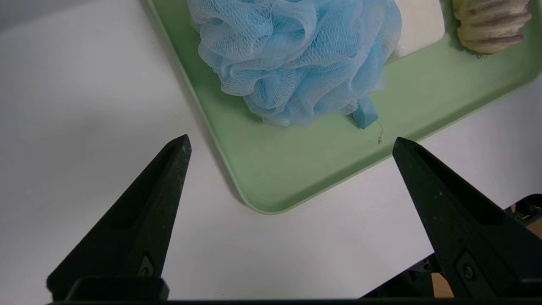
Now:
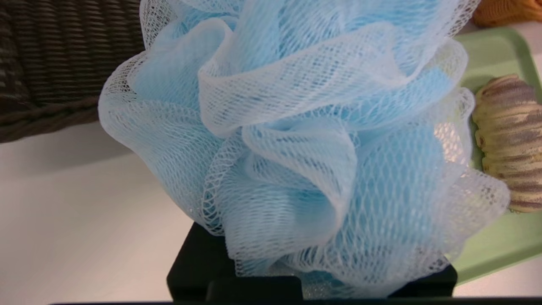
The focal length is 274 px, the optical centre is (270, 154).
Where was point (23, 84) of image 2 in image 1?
out of view
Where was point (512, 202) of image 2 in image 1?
[481, 42]
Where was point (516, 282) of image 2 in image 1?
[476, 129]
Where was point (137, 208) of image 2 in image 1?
[45, 99]
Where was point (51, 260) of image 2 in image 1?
out of view
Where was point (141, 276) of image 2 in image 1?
[76, 180]
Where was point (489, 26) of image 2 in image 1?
out of view
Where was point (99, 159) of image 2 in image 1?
out of view
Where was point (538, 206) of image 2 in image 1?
[506, 41]
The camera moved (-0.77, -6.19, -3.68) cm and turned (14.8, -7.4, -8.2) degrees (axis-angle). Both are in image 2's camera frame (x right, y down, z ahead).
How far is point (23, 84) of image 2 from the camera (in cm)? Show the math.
In image 1: out of view, so can't triangulate
Estimated depth ≈ 26.1 cm
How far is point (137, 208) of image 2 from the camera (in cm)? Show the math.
In image 1: (45, 99)
Lens distortion: small
With the camera's turn undone = (45, 99) rotated by (-14.8, 7.4, 8.2) degrees = (108, 146)
Disparity in y = 146 - 208 = -62 px
Pixels from centre = 146 - 154 = -8 px
Depth = (focal length * move down - pixels from centre * move ahead) / disparity = (274 * (-6.19) - (-8) * (-3.68)) / (-62) = (-1696.06 - 29.44) / (-62) = -1725.5 / (-62) = 27.8 cm
